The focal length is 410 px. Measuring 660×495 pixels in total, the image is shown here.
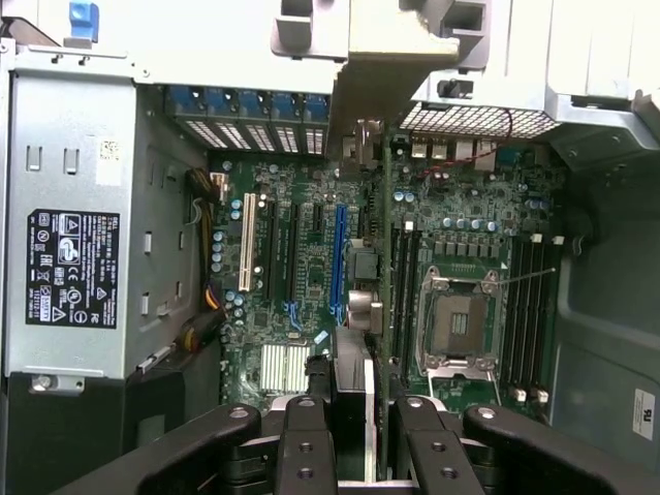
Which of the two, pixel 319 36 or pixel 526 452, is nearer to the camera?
pixel 526 452

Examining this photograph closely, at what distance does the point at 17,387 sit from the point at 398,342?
280 mm

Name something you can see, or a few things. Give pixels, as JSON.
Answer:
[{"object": "gpu", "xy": [352, 372]}]

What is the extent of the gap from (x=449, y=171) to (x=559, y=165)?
104 mm

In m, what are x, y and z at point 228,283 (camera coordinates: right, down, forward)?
(-0.090, 0.032, 0.363)

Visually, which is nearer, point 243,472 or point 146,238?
point 243,472

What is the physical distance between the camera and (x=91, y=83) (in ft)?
0.719

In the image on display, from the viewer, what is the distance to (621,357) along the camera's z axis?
0.296 meters

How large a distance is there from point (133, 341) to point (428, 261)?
249mm

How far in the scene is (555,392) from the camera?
371 millimetres

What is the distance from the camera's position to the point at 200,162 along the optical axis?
1.122 feet

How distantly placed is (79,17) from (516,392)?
42.3 cm

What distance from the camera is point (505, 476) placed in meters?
0.099

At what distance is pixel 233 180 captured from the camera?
36.5 centimetres

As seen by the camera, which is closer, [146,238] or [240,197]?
[146,238]

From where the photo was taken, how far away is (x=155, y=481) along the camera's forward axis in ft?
0.258

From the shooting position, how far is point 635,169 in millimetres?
280

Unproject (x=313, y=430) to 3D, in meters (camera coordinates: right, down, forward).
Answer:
(-0.004, 0.042, 0.093)
